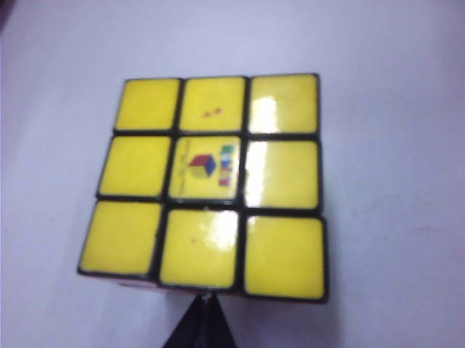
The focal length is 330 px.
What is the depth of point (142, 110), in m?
0.096
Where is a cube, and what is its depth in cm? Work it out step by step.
Location: (285, 246)
Opposite edges: (244, 256), (324, 259)
Apparent size = √((324 − 244)² + (259 − 256)²) = 80 px
Actual size ≈ 1.7 cm
Depth = focal length × actual size ÷ apparent size = 330 × 1.7 ÷ 80 = 7.0 cm
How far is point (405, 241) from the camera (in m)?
0.123
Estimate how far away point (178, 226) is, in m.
0.080
